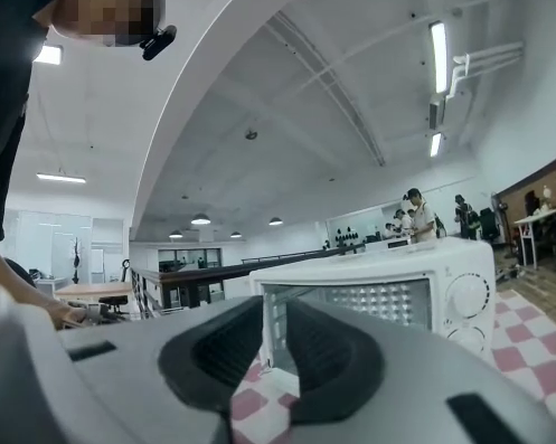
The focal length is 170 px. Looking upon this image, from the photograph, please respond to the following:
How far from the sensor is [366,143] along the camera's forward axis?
12.492 feet

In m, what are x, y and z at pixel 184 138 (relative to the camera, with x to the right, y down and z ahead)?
(-1.986, -1.757, 3.065)

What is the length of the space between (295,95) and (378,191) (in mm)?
4226

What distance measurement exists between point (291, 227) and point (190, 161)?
415.2 cm

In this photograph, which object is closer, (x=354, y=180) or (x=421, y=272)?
(x=421, y=272)

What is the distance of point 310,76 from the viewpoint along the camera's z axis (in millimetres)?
2123

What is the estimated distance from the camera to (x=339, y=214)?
568.1 centimetres

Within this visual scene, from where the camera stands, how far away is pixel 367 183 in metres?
5.333

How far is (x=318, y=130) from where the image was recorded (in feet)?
11.275

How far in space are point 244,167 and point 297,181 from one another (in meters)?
2.098

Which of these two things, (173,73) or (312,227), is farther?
(312,227)

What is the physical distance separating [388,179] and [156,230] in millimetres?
8849

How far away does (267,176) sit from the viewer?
5.319 meters

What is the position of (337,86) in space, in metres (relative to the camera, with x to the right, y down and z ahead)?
(0.971, -2.209, 2.214)

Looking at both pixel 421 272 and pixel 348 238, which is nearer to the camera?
pixel 421 272

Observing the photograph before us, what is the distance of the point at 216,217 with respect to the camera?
260.12 inches

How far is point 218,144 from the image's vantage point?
349.5 cm
